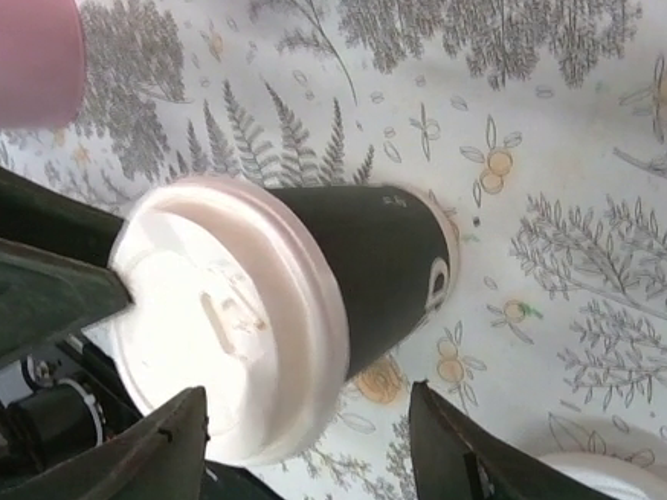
The lateral correction needed for the white lid at <609, 476> is to the right.
Along where the gripper points, the separation between its tips and the white lid at <609, 476> is 13 mm.
The left/right displacement of the cup at <270, 293> relative to the tool tip is 9 mm to the left.
The forward distance from the fingertips along the gripper's pointing direction to the cup at <270, 293> is 22 mm.
